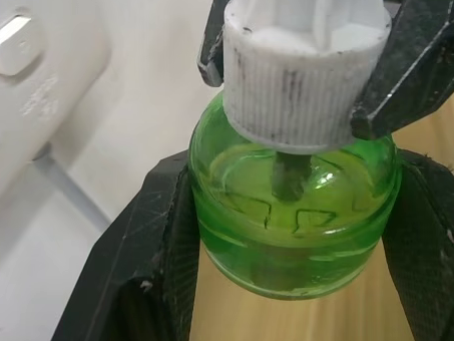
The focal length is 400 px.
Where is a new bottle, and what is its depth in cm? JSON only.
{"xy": [291, 213], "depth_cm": 6.9}
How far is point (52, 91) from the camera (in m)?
0.13
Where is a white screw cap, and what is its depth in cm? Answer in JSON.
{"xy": [301, 76], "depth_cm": 5.5}
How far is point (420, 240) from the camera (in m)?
0.07
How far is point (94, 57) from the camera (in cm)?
15.0
